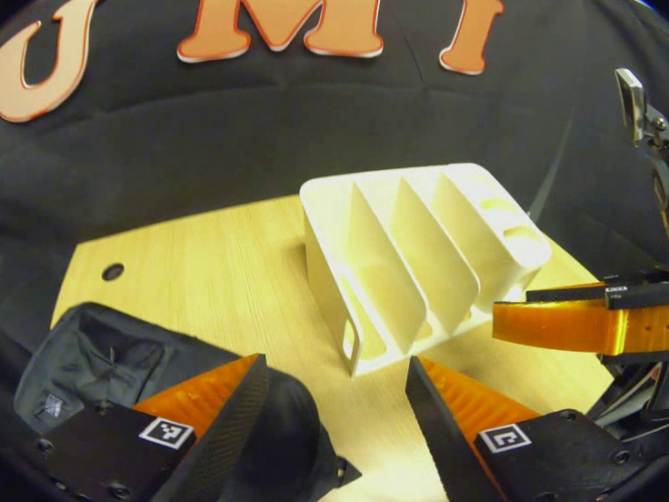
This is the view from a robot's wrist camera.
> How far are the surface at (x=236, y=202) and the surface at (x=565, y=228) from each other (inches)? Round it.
54 inches.
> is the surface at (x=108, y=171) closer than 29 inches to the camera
Yes.
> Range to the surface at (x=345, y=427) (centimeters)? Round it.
32 centimeters.
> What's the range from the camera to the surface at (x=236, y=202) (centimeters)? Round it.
67 centimeters.
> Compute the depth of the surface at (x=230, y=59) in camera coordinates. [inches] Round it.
15 inches.
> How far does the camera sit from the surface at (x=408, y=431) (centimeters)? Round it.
32 centimeters.
